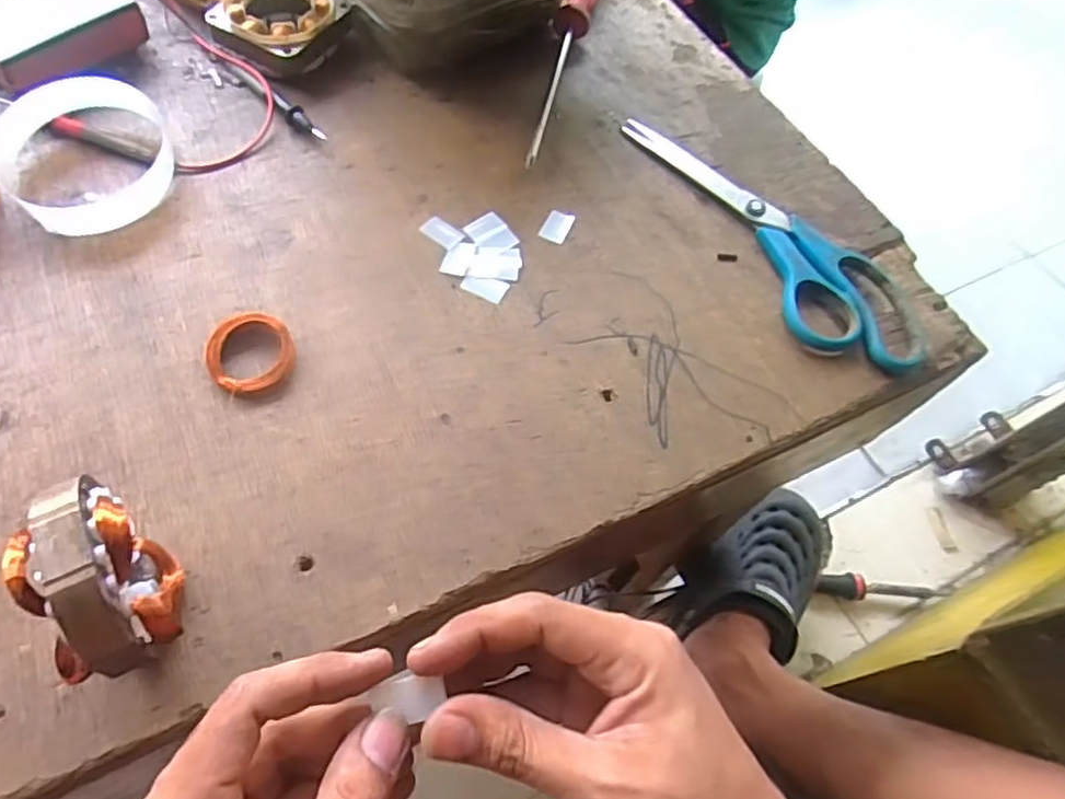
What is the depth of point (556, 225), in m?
0.43
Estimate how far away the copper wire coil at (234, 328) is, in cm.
36.6
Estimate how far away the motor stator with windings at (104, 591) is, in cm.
27.3
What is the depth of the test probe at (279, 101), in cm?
46.8
